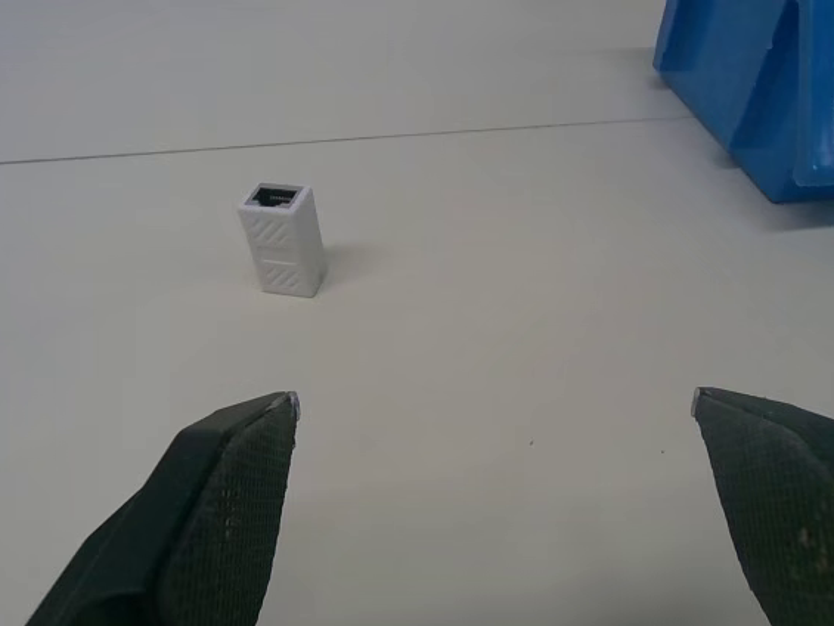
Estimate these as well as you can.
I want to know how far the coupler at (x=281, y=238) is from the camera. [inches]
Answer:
8.3
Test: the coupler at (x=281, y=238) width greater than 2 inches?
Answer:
No
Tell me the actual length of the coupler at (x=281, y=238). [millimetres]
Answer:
43
